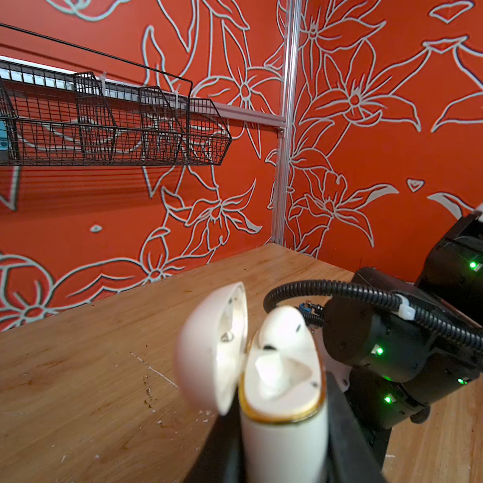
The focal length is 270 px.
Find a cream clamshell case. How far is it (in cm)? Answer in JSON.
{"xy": [282, 447], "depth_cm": 5.9}
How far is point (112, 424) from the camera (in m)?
0.33
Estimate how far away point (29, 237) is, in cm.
48.4
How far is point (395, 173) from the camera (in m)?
0.75
